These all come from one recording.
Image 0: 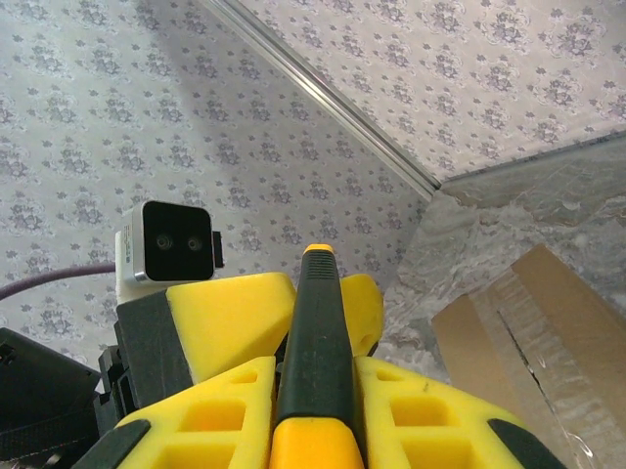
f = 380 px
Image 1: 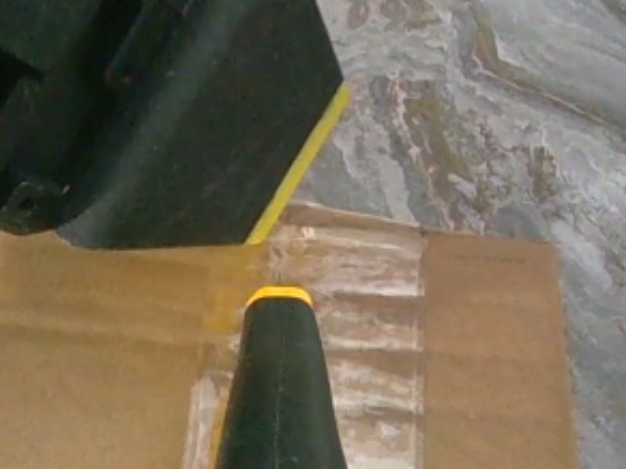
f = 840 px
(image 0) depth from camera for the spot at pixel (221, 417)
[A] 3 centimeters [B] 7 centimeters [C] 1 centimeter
B
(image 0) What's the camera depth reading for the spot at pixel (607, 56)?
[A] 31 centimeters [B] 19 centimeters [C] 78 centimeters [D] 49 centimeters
D
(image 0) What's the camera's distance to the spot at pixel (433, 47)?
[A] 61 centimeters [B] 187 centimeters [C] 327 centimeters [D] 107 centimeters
A
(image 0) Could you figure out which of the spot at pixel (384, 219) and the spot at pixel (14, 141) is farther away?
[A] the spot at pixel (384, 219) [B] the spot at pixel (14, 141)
A
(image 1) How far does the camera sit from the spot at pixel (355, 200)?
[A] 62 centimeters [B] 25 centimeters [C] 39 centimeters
C
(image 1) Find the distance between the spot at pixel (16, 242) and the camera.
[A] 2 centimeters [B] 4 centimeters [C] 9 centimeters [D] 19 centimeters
D
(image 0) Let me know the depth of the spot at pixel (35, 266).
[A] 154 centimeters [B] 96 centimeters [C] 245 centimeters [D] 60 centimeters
D
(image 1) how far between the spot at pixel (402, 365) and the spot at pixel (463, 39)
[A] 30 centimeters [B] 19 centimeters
A
